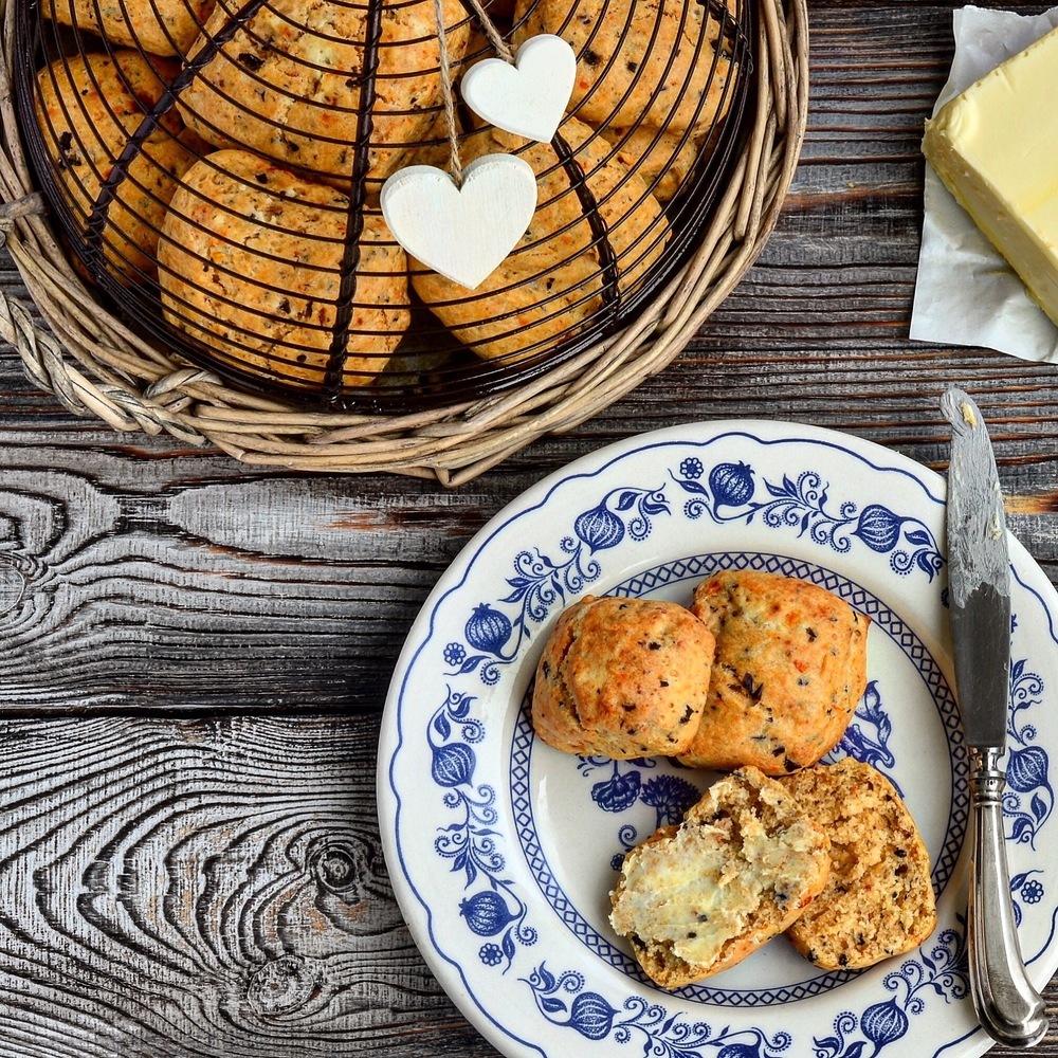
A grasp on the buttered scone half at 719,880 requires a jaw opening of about 0.045 m.
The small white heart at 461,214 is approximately 0.039 m in width.
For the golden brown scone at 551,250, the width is 0.062 m.
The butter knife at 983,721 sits 0.534 m from the camera.
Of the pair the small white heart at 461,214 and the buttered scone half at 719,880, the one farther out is the buttered scone half.
